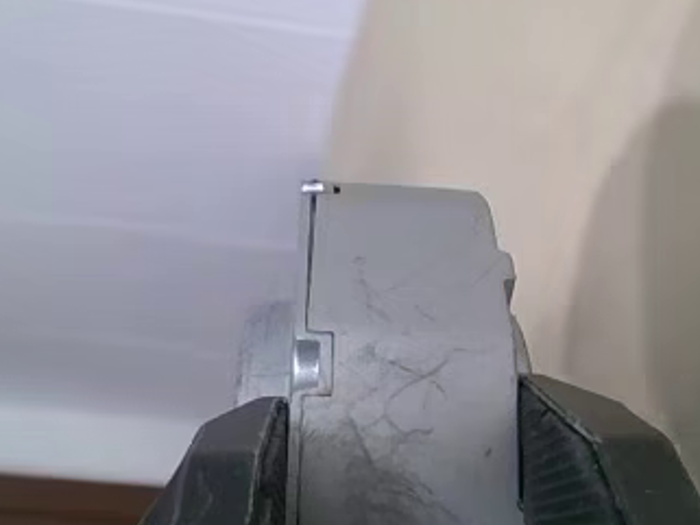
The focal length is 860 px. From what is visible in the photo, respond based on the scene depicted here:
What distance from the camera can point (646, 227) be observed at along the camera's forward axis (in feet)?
0.511

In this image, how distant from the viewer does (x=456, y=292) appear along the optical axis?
100mm

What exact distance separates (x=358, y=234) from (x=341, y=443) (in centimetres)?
2.9

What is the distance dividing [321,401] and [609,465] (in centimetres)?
3.0

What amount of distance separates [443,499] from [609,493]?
0.073 feet

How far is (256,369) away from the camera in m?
0.106

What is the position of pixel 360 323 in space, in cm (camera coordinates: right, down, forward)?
(0.1, 0.7, 9.5)

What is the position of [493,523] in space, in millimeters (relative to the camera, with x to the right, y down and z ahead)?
(15, 28, 89)

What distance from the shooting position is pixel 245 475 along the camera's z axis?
0.073 m

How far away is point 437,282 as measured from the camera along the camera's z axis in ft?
0.332

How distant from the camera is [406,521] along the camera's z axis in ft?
0.288

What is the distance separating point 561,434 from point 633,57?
113 mm

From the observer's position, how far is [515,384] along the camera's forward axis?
93mm

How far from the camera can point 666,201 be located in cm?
15.1

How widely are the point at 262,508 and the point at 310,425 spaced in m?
0.018

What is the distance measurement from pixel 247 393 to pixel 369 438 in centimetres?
2.2

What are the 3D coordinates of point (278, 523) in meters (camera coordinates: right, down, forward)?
(-0.007, 0.024, 0.078)

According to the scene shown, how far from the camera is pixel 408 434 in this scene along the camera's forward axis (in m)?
0.089
